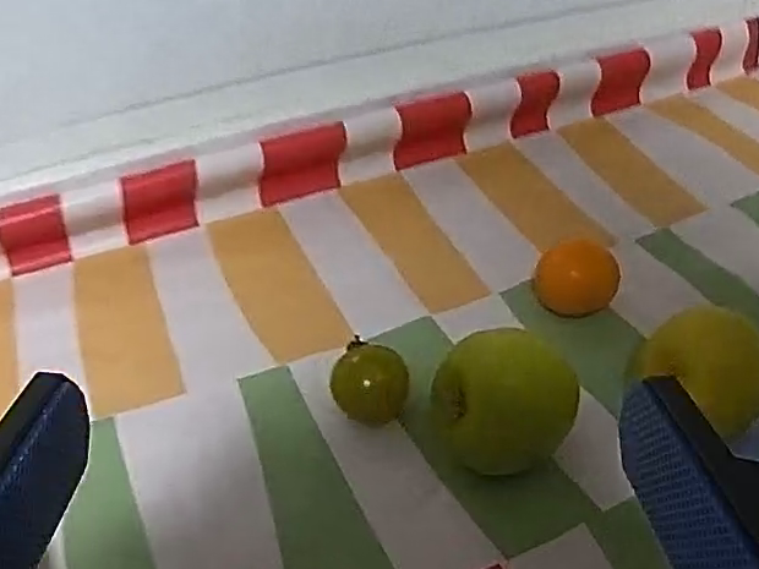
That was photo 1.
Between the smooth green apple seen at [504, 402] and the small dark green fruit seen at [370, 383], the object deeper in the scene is the small dark green fruit.
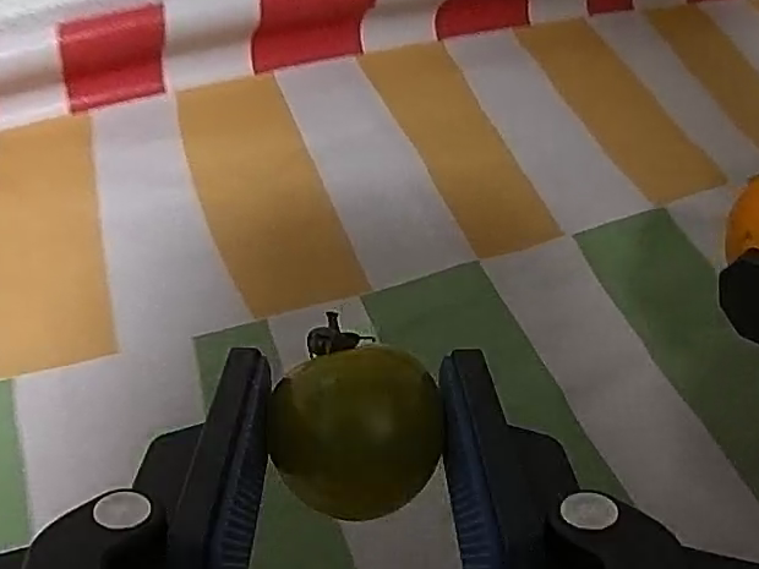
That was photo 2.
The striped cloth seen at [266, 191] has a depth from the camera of 23.9 centimetres.
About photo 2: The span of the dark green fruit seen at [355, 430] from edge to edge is 2.8 centimetres.
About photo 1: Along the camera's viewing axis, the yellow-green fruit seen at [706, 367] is 22.4 centimetres out.
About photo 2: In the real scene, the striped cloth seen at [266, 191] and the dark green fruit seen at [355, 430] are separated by 14.0 centimetres, point to point.
